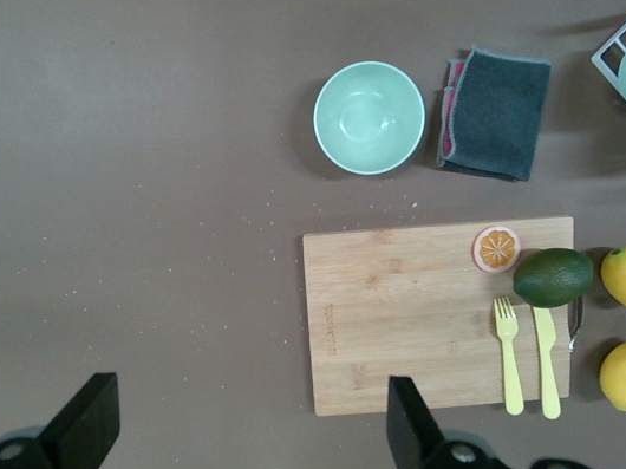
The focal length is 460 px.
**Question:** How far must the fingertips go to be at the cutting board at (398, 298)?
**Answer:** 426 mm.

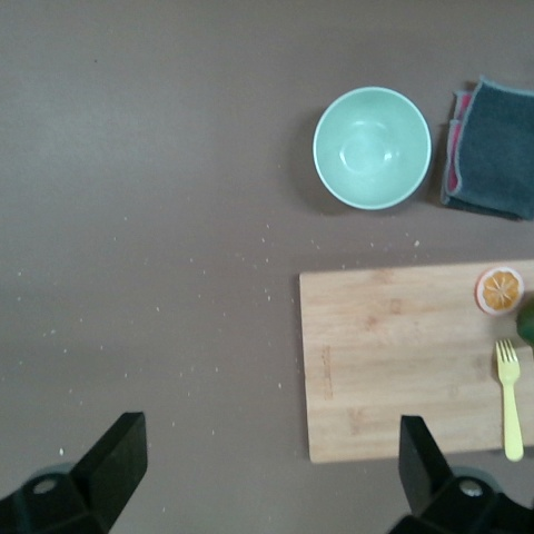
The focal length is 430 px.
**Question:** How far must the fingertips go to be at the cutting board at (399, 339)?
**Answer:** 366 mm.

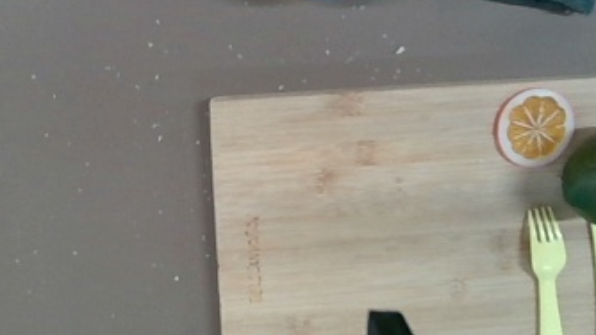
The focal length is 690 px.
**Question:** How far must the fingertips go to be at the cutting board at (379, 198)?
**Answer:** 363 mm.

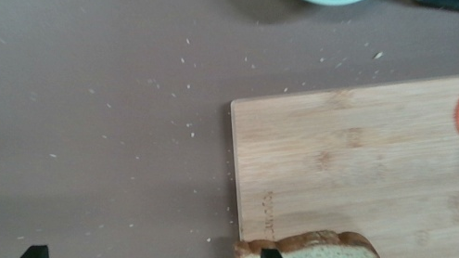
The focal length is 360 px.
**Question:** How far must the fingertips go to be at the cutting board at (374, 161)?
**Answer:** 256 mm.

